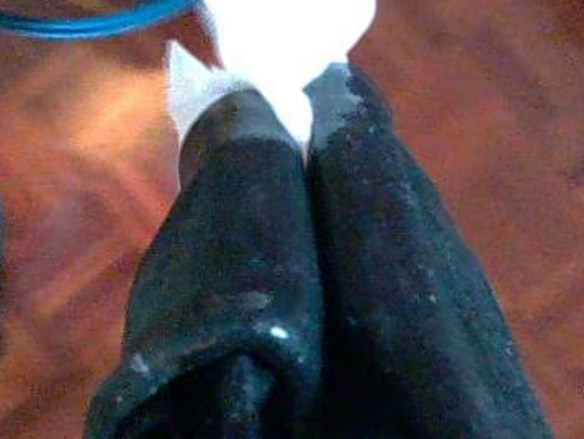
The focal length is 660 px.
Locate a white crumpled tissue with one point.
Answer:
(277, 13)

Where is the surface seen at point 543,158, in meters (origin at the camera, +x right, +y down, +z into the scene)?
(0.252, -0.062, 0.660)

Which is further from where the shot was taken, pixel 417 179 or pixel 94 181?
pixel 94 181

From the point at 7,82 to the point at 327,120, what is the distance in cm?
63.7

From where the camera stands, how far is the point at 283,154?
0.065m

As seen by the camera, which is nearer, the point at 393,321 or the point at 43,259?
the point at 393,321

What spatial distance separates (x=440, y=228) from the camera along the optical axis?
63 mm

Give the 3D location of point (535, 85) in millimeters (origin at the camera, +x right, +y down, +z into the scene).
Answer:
(245, -134, 655)

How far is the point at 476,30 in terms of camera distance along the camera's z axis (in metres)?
0.642

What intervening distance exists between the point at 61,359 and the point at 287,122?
26.13 inches

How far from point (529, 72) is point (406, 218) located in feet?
2.138

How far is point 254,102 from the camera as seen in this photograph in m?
0.074

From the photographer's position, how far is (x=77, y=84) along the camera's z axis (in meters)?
0.633

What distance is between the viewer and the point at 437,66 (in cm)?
63.7

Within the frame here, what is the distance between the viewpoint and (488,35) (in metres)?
0.645

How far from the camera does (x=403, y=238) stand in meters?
0.059

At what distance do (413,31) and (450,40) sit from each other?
39 millimetres

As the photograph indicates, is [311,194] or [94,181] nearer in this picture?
[311,194]
